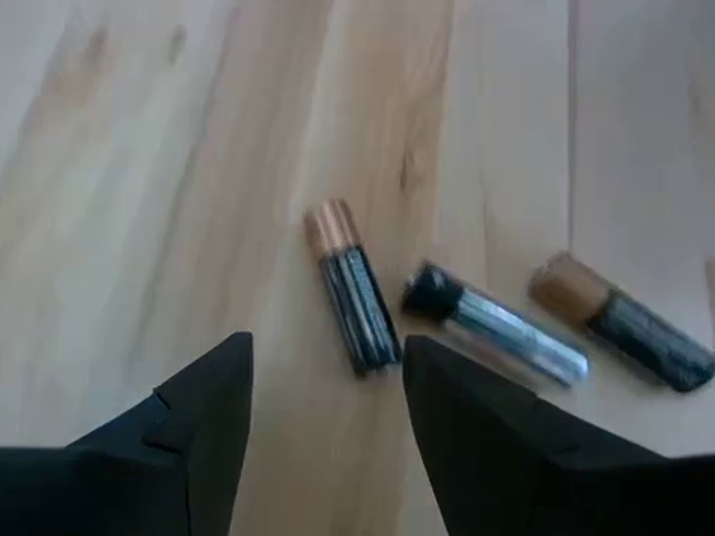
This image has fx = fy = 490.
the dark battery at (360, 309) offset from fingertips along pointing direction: 2.2 centimeters
